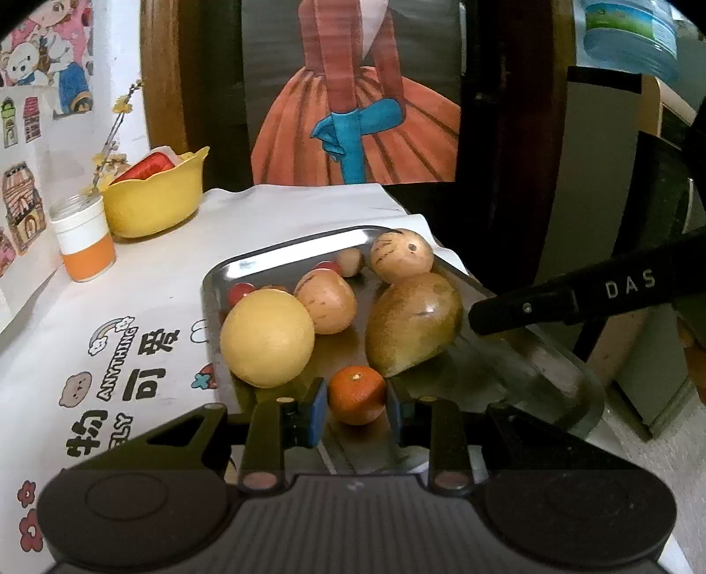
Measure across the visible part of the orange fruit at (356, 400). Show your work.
Real size ~ 3.0 cm
Endpoints: (356, 365), (356, 425)
Apparent size = 425 - 365 = 60 px
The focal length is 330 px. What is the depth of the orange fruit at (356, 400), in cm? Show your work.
Depth = focal length * real size / apparent size = 330 * 3.0 / 60 = 16.5 cm
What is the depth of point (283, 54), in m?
0.61
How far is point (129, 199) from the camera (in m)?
0.34
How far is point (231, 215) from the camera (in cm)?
46.2
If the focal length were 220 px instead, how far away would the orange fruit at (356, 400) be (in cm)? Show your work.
Depth = focal length * real size / apparent size = 220 * 3.0 / 60 = 11.0 cm
